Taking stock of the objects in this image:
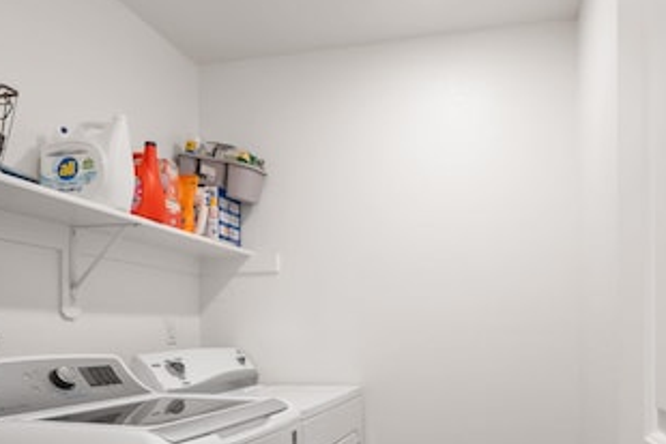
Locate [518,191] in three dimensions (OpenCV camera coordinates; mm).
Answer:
(893, -125, 2465)

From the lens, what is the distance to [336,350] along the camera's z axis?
2.58 metres

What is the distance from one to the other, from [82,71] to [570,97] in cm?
206

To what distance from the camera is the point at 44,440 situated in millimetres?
1158

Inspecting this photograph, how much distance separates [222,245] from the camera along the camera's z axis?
2.39 m

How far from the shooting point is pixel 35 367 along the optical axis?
60.8 inches

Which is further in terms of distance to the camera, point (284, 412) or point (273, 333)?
point (273, 333)

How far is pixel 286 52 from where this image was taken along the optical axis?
293 cm

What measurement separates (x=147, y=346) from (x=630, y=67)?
2172 millimetres

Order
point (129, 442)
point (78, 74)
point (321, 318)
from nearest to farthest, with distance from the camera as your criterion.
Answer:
point (129, 442) → point (78, 74) → point (321, 318)

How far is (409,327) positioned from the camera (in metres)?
2.50

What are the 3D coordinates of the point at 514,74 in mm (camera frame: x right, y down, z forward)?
(879, -677, 2566)

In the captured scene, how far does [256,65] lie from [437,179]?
115 centimetres

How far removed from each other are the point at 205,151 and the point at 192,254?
51 cm

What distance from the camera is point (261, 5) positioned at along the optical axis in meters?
2.54

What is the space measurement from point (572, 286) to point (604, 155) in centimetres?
74

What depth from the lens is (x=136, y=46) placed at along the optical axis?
8.48 ft

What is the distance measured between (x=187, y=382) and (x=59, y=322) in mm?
521

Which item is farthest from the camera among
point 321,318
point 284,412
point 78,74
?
point 321,318

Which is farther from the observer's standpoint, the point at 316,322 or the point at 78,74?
the point at 316,322

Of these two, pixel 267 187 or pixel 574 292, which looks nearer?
pixel 574 292

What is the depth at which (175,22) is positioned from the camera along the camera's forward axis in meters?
2.69

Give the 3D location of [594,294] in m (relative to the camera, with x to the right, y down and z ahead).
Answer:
(1.03, 0.29, 1.94)
